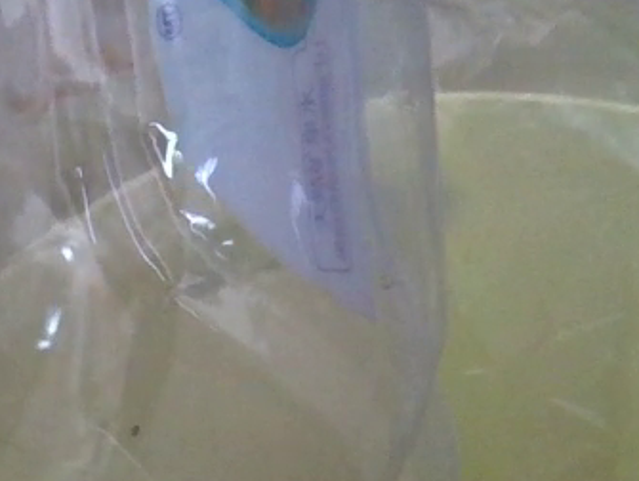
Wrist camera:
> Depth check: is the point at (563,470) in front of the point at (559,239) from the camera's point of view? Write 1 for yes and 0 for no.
0
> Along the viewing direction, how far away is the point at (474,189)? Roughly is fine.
224 mm.
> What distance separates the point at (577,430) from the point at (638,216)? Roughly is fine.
90 mm.
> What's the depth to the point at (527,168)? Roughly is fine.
216 mm.
